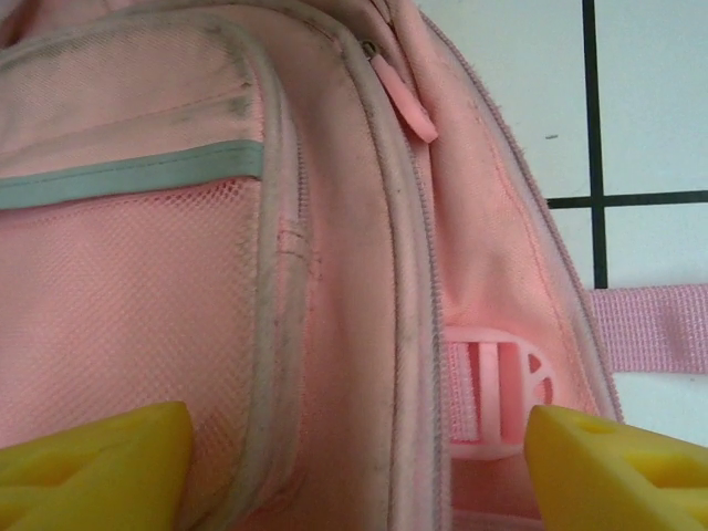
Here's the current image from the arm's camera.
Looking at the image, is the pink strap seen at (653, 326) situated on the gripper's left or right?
Right
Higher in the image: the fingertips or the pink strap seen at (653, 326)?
The pink strap seen at (653, 326)
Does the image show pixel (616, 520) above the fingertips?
No
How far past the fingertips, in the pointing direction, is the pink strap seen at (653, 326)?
Approximately 4.2 centimetres
